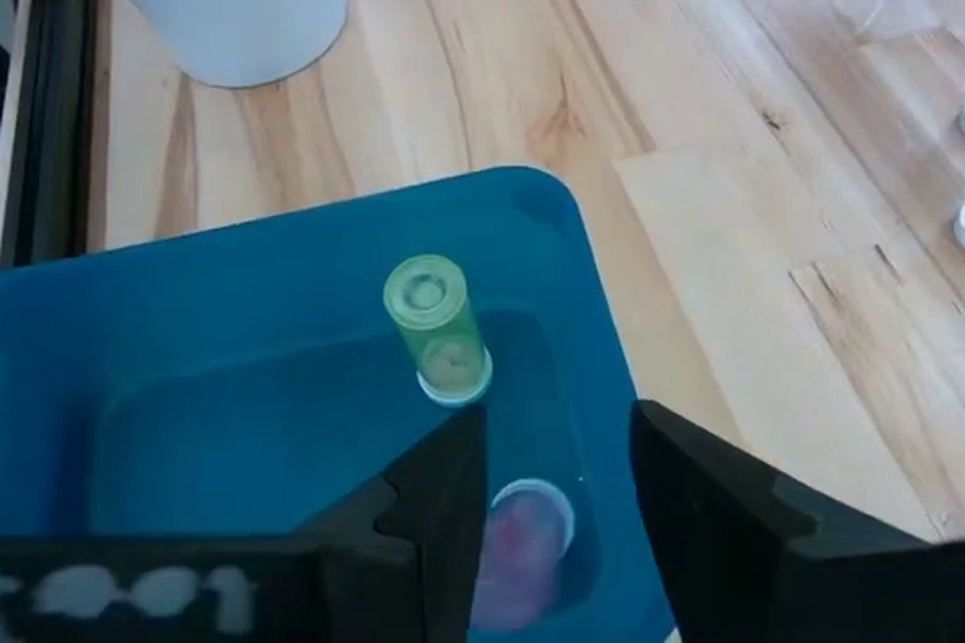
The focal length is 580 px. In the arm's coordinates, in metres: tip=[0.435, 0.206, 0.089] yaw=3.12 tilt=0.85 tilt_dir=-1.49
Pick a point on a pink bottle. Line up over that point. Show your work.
Pink bottle: at (529, 533)
Where the gripper would land: (575, 514)
Offset right in the picture ≈ -0.015 m
Offset up in the picture ≈ -0.005 m
Picture right, in the arm's axes = (cos(yaw), sin(yaw)) = (cos(3.12), sin(3.12)) = (-1.000, 0.022)
Picture up, in the arm's axes = (-sin(yaw), cos(yaw)) = (-0.022, -1.000)
Move = offset right * picture right + offset up * picture up = -0.015 * (-1.000, 0.022) + (-0.005) * (-0.022, -1.000) = (0.015, 0.005) m
New position = tip + move = (0.435, 0.206) + (0.015, 0.005) = (0.450, 0.211) m
Distance to move = sqrt(0.015^2 + 0.005^2) = 0.016 m
Lined up before moving (within 0.02 m)? 0.016 < 0.02, so yes
